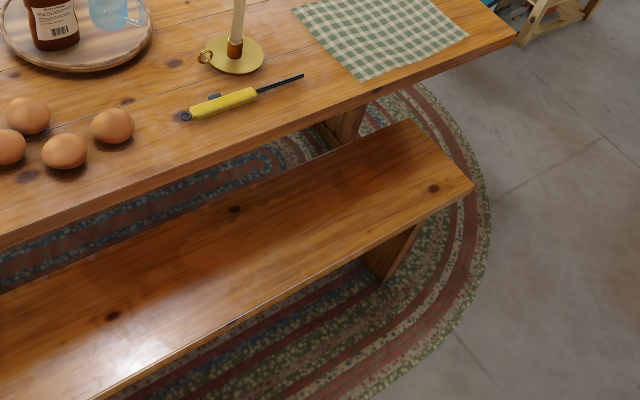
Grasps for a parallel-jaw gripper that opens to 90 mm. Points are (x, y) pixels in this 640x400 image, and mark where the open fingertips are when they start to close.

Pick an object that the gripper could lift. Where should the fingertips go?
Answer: [[236, 89], [242, 112]]

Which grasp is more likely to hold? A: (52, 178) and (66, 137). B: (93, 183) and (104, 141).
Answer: A

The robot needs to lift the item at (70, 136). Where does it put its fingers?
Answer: [[36, 163], [94, 153]]

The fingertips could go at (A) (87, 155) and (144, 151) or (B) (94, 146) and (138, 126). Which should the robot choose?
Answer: B

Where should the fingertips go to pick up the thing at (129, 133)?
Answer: [[85, 133], [140, 129]]

